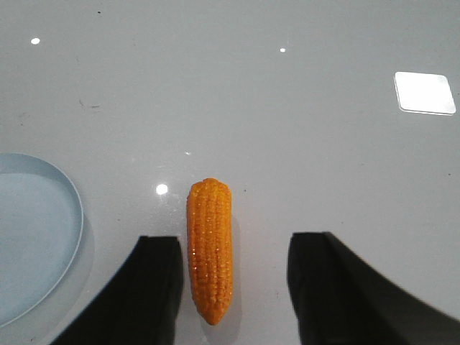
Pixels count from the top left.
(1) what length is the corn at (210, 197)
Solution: 13.6 centimeters
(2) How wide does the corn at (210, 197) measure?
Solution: 4.0 centimeters
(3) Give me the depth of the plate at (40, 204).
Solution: 39.1 centimeters
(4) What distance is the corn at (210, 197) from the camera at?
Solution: 34.8 centimeters
